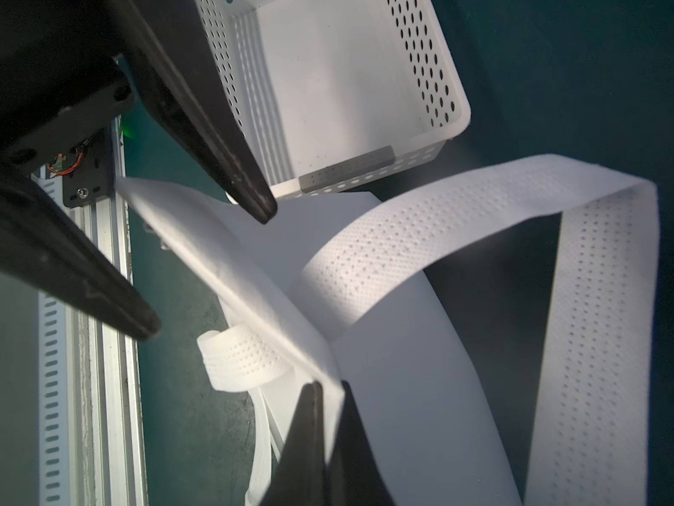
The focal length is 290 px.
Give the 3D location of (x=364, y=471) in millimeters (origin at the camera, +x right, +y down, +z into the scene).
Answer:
(5, 43, 63)

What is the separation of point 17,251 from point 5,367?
0.453 m

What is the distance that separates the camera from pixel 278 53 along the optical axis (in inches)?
13.92

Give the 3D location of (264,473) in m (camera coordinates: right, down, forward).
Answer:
(-0.074, 0.203, 0.286)

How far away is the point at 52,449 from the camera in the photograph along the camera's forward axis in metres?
0.311

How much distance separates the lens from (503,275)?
290 millimetres

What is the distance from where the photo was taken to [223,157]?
0.088 m

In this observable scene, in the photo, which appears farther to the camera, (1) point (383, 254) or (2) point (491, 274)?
(2) point (491, 274)

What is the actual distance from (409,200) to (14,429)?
0.515 metres

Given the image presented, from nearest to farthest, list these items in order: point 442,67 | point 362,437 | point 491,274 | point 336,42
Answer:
point 362,437 < point 442,67 < point 491,274 < point 336,42

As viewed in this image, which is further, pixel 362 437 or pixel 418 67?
pixel 418 67

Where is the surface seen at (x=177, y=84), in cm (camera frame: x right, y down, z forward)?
(-4.5, -4.4, 7.5)

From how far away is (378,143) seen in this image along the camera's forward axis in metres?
0.321

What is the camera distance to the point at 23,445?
12.38 inches

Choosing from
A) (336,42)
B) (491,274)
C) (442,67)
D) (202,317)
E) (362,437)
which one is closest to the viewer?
(362,437)

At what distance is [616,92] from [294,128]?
0.330 metres

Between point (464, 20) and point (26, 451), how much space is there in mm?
691

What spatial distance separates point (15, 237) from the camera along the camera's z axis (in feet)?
0.207

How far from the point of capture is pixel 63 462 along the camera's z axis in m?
0.307

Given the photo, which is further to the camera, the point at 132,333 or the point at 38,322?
the point at 38,322

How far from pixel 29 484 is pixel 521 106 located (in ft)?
2.189

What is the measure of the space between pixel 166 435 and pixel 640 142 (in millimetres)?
552

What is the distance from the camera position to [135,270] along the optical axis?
0.333m
